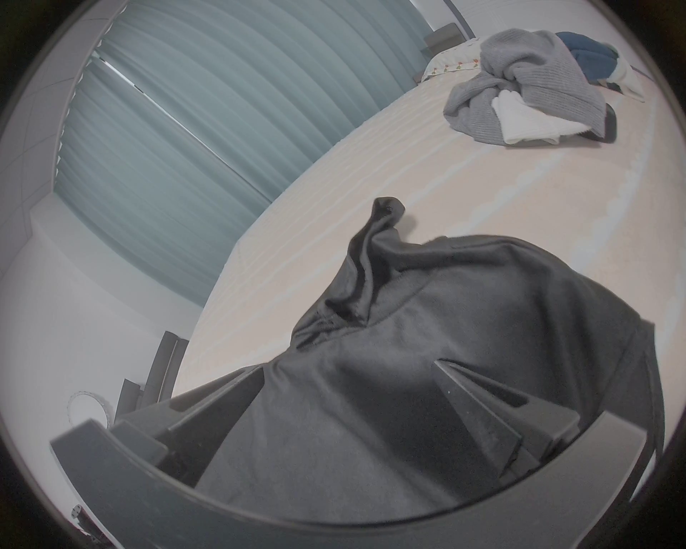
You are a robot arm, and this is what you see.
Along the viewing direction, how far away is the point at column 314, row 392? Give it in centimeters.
Roughly 13.0 centimeters from the viewpoint.

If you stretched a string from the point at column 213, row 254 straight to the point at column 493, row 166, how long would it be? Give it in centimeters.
About 195.1 centimeters.

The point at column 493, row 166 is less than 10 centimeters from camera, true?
No.

